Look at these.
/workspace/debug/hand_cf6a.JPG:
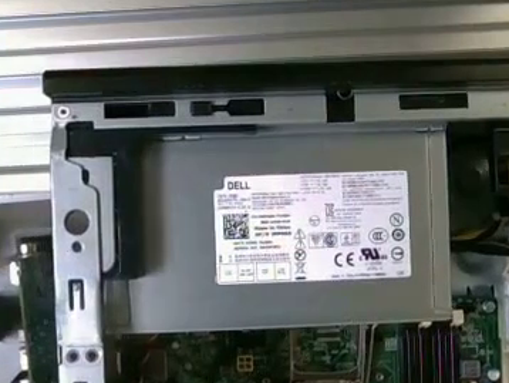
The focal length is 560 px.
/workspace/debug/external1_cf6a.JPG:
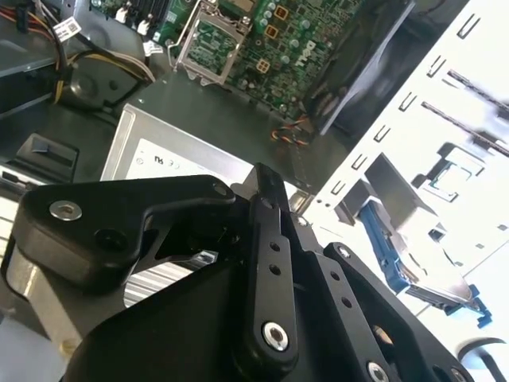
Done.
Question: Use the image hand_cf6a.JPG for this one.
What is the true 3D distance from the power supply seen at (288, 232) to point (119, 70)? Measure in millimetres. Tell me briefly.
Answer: Roughly 90 millimeters in a straight line.

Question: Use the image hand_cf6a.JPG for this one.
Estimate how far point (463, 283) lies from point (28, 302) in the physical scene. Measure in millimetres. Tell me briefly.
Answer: Somewhere around 279 millimeters.

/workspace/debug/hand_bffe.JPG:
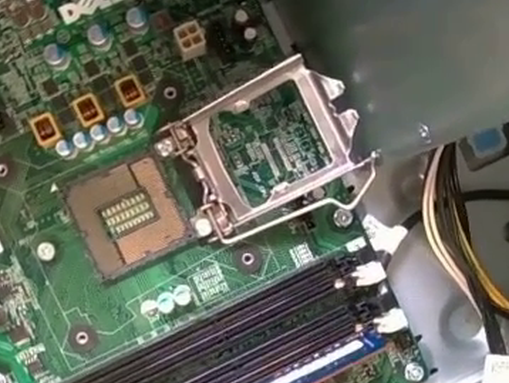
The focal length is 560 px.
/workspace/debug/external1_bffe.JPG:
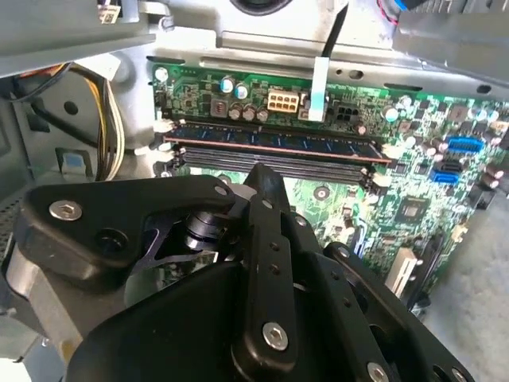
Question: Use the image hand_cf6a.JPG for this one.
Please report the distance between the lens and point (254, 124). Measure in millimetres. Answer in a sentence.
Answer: I'd say 218 millimeters.

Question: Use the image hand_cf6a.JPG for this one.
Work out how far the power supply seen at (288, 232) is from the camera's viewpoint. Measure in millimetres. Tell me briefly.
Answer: 224 millimeters.

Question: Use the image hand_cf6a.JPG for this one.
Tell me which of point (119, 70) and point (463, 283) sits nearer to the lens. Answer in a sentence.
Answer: I'd say point (119, 70).

